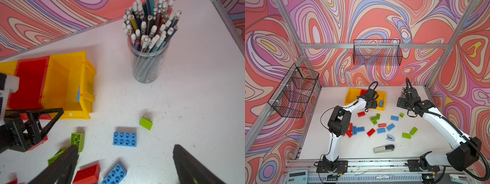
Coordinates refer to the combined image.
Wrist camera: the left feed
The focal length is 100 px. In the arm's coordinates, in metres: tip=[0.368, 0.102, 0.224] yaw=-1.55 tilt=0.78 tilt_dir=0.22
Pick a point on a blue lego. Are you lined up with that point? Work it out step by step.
Blue lego: at (124, 139)
Going straight down, the gripper lands at: (137, 133)
Gap right in the picture: about -0.033 m
Gap up in the picture: about -0.014 m
Picture right, in the arm's axes = (cos(yaw), sin(yaw)) = (cos(-1.55), sin(-1.55)) = (0.021, -1.000)
Picture up, in the arm's axes = (-sin(yaw), cos(yaw)) = (1.000, 0.021)
Move = gap right * picture right + gap up * picture up = -0.033 * (0.021, -1.000) + (-0.014) * (1.000, 0.021) = (-0.015, 0.033) m
Goal = tip + move = (0.368, 0.102) + (-0.015, 0.033) = (0.353, 0.135) m
Length of the move = sqrt((-0.015)^2 + 0.033^2) = 0.036 m
Lined up (within 0.02 m)? 0.036 >= 0.02, so no
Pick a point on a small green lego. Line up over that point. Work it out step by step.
Small green lego: at (146, 124)
Going straight down, the gripper lands at: (137, 133)
Gap right in the picture: about 0.025 m
Gap up in the picture: about 0.021 m
Picture right, in the arm's axes = (cos(yaw), sin(yaw)) = (cos(-1.55), sin(-1.55)) = (0.021, -1.000)
Picture up, in the arm's axes = (-sin(yaw), cos(yaw)) = (1.000, 0.021)
Move = gap right * picture right + gap up * picture up = 0.025 * (0.021, -1.000) + 0.021 * (1.000, 0.021) = (0.022, -0.025) m
Goal = tip + move = (0.368, 0.102) + (0.022, -0.025) = (0.390, 0.077) m
Length of the move = sqrt(0.022^2 + (-0.025)^2) = 0.033 m
Lined up to begin with (within 0.02 m)? 0.033 >= 0.02, so no
